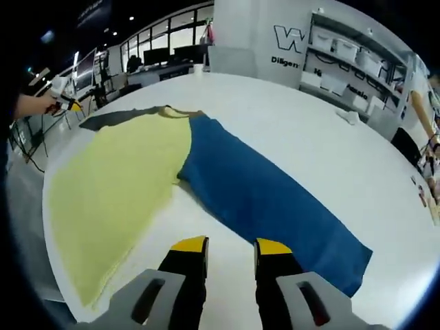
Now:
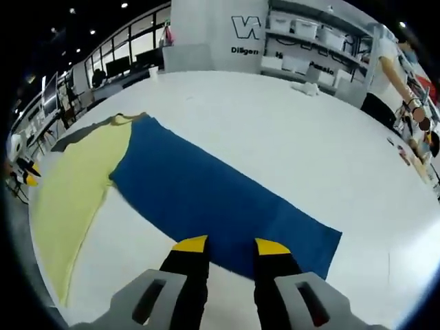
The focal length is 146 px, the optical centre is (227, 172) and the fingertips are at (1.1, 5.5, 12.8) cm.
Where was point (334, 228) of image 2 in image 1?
[367, 247]
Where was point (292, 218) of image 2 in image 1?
[342, 237]
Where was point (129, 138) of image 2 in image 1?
[191, 135]
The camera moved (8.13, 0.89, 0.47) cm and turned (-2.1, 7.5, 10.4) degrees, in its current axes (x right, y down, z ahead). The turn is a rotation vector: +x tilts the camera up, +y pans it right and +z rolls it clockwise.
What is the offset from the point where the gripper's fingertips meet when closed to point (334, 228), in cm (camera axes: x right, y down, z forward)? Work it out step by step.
Match in image 1: (367, 247)
Lens distortion: too large to triangulate
Depth by eye: about 13.3 cm
Right of the camera: about 13.0 cm
Down from the camera: about 6.9 cm
Offset = (right, down, depth) - fingertips = (13.0, 6.9, 13.3) - (1.1, 5.5, 12.8) = (11.9, 1.4, 0.5) cm
Between the fingers? no
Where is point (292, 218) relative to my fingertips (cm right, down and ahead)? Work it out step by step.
Match in image 1: (342, 237)
Lens distortion: too large to triangulate
Depth by eye: about 14.3 cm
Right of the camera: about 7.1 cm
Down from the camera: about 5.1 cm
Offset = (right, down, depth) - fingertips = (7.1, 5.1, 14.3) - (1.1, 5.5, 12.8) = (6.0, -0.4, 1.5) cm
Between the fingers? no
